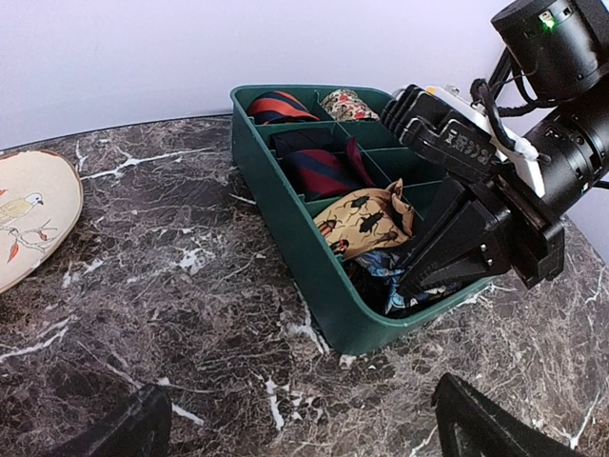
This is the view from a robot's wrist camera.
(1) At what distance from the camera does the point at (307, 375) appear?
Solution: 23.5 centimeters
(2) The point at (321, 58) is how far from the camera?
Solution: 48.1 centimeters
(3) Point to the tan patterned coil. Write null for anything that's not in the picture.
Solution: (347, 104)
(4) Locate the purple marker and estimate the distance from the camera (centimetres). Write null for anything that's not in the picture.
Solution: null
